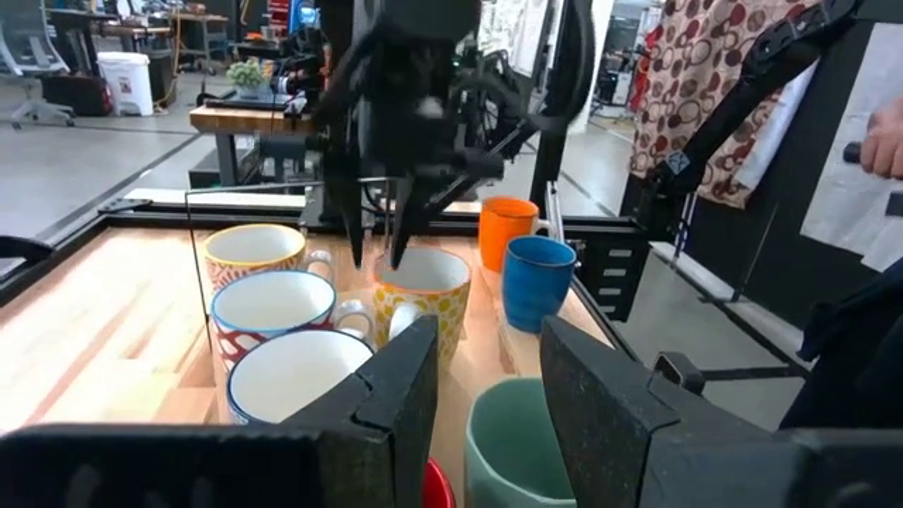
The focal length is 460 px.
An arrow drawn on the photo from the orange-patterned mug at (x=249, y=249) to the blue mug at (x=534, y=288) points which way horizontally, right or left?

right

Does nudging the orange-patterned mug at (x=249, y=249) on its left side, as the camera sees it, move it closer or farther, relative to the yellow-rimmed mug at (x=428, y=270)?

closer

